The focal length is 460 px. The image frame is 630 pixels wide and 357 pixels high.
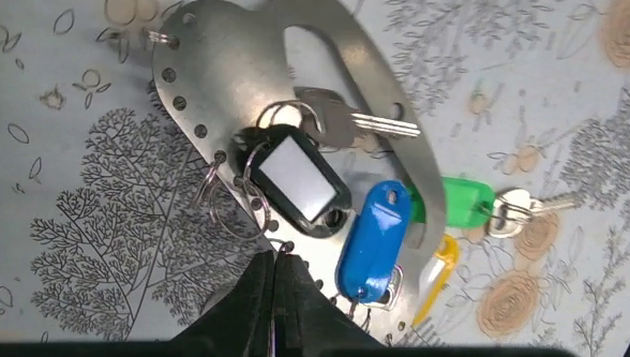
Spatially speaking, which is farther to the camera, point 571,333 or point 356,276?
point 571,333

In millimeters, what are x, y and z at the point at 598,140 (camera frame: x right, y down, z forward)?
(140, -18, 236)

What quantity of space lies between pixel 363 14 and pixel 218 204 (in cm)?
8.9

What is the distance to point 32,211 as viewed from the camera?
15.2 cm

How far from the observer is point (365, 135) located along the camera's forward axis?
7.46 inches

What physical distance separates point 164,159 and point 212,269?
49 mm

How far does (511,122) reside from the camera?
21.4 cm

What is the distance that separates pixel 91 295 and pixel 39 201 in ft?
0.134

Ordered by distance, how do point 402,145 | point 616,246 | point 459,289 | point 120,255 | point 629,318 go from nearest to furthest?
point 120,255 → point 402,145 → point 459,289 → point 616,246 → point 629,318

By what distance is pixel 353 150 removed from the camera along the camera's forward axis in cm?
18.9

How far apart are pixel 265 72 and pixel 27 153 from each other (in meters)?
0.084

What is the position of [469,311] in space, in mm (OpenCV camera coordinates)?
(80, 69, 239)

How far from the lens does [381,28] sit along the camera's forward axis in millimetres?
180

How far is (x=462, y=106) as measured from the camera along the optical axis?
7.97 inches

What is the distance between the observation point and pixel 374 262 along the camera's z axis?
0.182m

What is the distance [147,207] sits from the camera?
0.544ft

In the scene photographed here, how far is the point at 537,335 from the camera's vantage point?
263 mm

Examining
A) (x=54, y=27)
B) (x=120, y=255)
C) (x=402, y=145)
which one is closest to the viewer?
(x=54, y=27)

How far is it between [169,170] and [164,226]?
2.2 cm

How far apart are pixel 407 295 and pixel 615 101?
14.0cm

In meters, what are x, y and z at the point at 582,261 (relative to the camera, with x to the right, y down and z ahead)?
(0.147, 0.046, 0.258)

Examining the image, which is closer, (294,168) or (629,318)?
(294,168)
